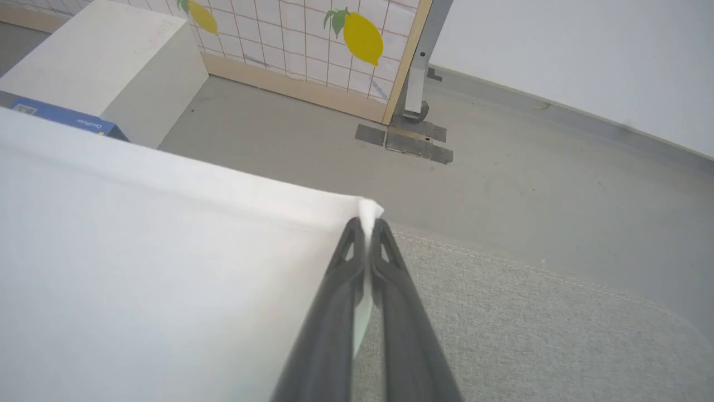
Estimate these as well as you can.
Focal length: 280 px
(1) Tell me the distance from the viewpoint to point column 547, row 69. [millimeters]
Solution: around 656 mm
(2) Tell me the distance from the viewpoint to point column 654, row 168. [millimeters]
Solution: around 784 mm
(3) Tell me the distance from the viewpoint to point column 585, row 149. [millimeters]
Solution: around 779 mm
(4) Tell me the distance from the viewpoint to point column 488, row 145. [millimeters]
Solution: around 735 mm
(5) Tell me the distance from the viewpoint to point column 556, row 34. [millimeters]
Solution: around 584 mm
